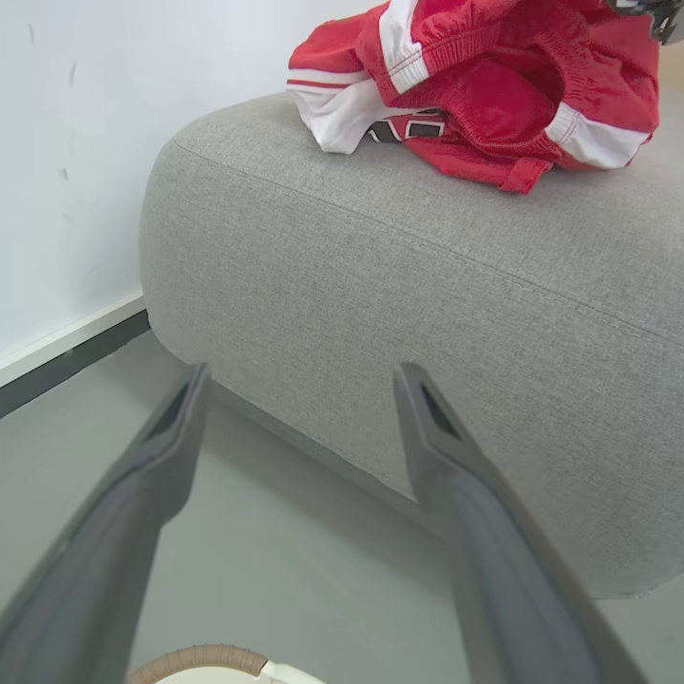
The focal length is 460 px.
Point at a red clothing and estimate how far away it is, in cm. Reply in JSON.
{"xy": [479, 86], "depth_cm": 32.0}
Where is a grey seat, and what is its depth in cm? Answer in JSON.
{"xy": [497, 313], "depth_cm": 30.0}
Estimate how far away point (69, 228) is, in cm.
51.7
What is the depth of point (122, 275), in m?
0.610
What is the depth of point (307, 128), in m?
0.393
